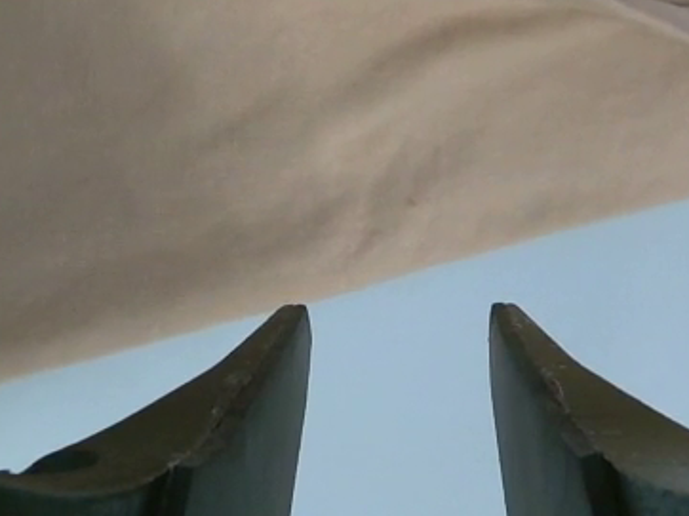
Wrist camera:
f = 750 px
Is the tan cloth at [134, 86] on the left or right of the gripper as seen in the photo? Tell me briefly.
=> My answer: left.
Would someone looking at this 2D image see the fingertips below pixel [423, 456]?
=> No.
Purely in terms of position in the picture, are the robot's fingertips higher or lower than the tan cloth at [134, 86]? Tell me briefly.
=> In the picture, the robot's fingertips appear lower than the tan cloth at [134, 86].
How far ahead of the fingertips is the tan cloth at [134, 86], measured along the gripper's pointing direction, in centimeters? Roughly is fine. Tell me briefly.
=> The tan cloth at [134, 86]: 5 cm.
